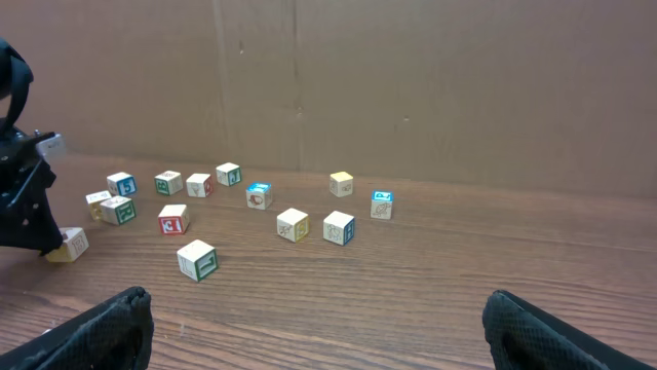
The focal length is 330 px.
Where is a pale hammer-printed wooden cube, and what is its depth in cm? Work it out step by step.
Position in the image: (197, 255)
Opposite edges: (181, 270), (215, 250)
Size in the image = sqrt((215 - 181)^2 + (270 - 250)^2) = 39 px
Actual size: about 4.5 cm
Distance = focal length * actual size / size in the image = 330 * 4.5 / 39 = 38.1 cm
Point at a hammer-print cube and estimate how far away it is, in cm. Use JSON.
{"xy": [121, 184], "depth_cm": 54.3}
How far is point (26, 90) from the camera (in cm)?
30.8
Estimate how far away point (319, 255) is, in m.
0.414
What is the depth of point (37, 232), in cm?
35.2
